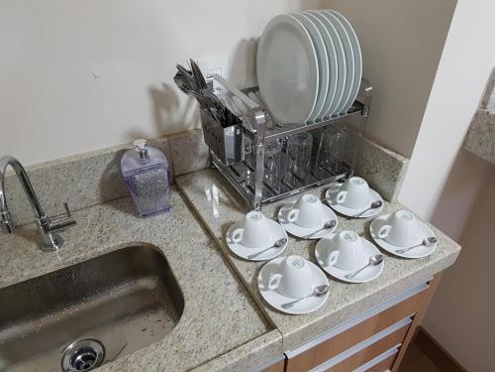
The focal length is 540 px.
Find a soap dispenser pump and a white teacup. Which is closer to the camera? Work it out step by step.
Soap dispenser pump: pixel (147, 178), depth ≈ 120.7 cm
White teacup: pixel (293, 278), depth ≈ 101.0 cm
Depths: 101.0 < 120.7
Closer: white teacup
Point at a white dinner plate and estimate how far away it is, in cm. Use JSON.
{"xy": [287, 70], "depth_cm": 122.6}
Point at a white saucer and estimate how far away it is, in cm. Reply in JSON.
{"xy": [282, 299], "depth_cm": 102.1}
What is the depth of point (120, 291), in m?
1.25
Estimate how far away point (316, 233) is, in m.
1.16
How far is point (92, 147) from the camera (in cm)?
123.1
